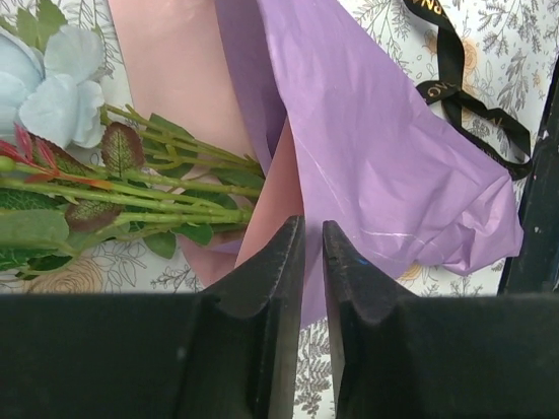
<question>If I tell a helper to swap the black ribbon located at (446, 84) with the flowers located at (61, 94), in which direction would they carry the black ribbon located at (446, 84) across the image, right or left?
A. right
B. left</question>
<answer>B.</answer>
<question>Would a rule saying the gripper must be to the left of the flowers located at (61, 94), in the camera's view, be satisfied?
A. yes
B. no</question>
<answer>B.</answer>
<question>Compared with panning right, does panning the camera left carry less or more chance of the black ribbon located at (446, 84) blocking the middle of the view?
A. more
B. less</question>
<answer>B.</answer>
